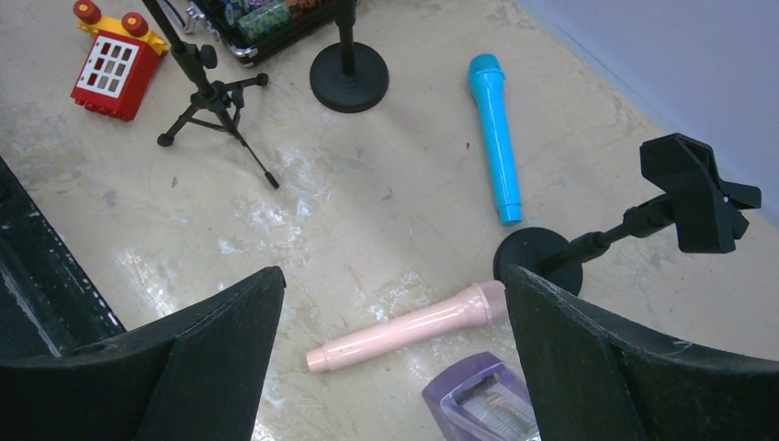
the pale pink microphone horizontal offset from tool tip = 0.09 m right
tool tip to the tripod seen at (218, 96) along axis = 0.32 m
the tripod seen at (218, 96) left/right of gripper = left
